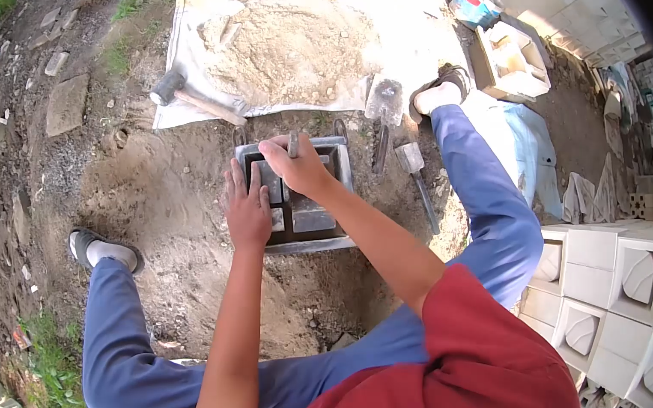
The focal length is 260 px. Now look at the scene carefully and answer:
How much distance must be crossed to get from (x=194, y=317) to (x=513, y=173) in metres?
1.16

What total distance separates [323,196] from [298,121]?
1.216 feet

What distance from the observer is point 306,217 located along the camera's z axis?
21.37 inches

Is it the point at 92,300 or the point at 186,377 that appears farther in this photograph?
the point at 92,300

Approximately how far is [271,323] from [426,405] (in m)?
0.56

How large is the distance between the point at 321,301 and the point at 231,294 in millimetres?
321

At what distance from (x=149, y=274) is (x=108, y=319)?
324 millimetres

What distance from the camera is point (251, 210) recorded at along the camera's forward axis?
1.658 ft

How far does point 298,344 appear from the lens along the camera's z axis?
0.65m

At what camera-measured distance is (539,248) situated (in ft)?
1.34

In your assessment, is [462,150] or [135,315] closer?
[135,315]

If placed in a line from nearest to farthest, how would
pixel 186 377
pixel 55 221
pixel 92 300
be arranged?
pixel 186 377 < pixel 92 300 < pixel 55 221

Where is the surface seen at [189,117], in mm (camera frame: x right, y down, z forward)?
(-359, -245, 617)

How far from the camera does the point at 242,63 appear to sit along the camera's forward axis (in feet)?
2.09

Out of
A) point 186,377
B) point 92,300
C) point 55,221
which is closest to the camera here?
point 186,377

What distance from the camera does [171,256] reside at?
62.6 centimetres

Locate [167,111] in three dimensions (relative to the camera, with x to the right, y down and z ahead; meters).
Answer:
(-0.436, -0.274, 0.613)

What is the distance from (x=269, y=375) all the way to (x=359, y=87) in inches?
28.75

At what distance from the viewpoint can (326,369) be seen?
42.1cm

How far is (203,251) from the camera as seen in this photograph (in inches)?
25.19

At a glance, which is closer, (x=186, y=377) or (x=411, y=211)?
(x=186, y=377)

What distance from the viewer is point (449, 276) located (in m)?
0.33

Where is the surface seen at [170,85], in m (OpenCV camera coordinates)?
(-0.403, -0.332, 0.565)
